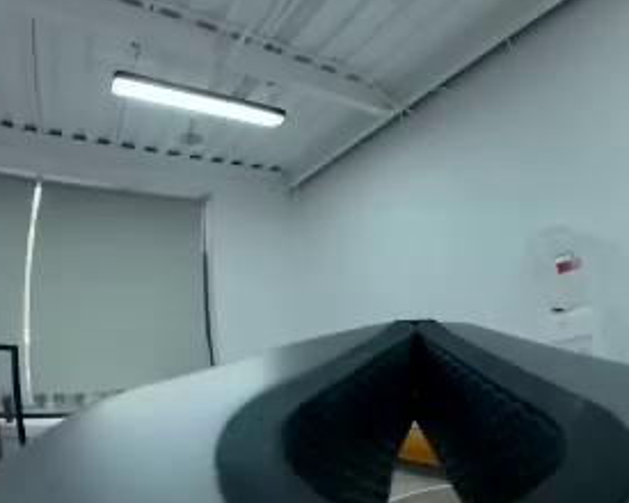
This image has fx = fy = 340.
Question: Say the depth of the spot at (94, 243).
1) 10.9 feet 2) 6.1 feet
Answer: 1)

Question: Estimate the camera's range to the spot at (408, 126).
1) 15.2 feet 2) 3.2 feet 3) 9.0 feet 4) 5.4 feet
Answer: 3)

Question: From where the camera is, is the spot at (540, 106) the more distant one compared to the spot at (403, 300)?
1) Yes 2) No
Answer: 2)

Question: 4 feet: is the spot at (479, 37) farther than that from the camera?
1) No 2) Yes
Answer: 2)

Question: From this vantage point, how far off is the spot at (115, 85)?
1) 6.1 feet 2) 24.0 feet 3) 12.1 feet 4) 47.5 feet
Answer: 1)

Question: Check whether the distance from the camera to the spot at (550, 168) exceeds 10 feet.
1) Yes 2) No
Answer: 2)

Question: Please determine how far apart the spot at (403, 300) and the spot at (479, 37) are.
1) 10.5 feet 2) 7.1 feet
Answer: 2)

